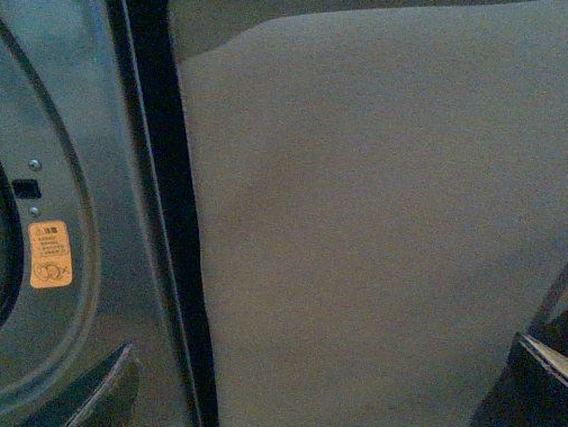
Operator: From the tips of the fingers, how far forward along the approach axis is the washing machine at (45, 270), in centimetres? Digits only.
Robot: 22.5
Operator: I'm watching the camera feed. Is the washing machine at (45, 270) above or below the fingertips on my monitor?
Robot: Above
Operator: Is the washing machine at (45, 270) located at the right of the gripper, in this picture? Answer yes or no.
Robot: No
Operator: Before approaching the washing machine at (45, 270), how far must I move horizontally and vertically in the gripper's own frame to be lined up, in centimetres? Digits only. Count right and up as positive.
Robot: (-19.6, -12.6)
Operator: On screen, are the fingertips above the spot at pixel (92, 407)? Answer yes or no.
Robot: Yes
